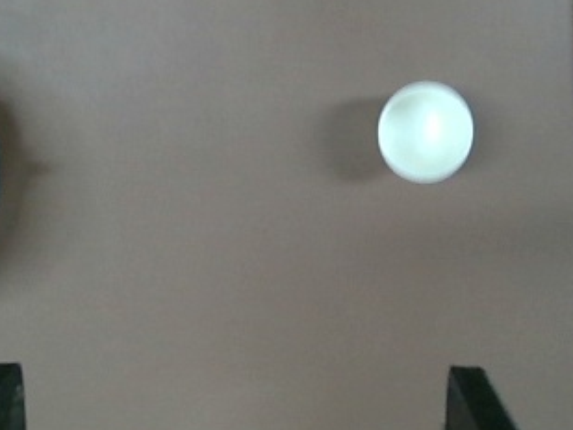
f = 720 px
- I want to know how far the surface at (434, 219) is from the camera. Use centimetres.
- ~68.0 cm
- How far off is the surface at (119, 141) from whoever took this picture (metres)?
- ~0.666 m
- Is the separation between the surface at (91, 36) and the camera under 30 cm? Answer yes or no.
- no
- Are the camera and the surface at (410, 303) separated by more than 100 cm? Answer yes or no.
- no
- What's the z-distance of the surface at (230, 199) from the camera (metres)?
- ~0.676 m
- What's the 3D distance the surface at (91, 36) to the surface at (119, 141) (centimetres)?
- ~10.1 cm
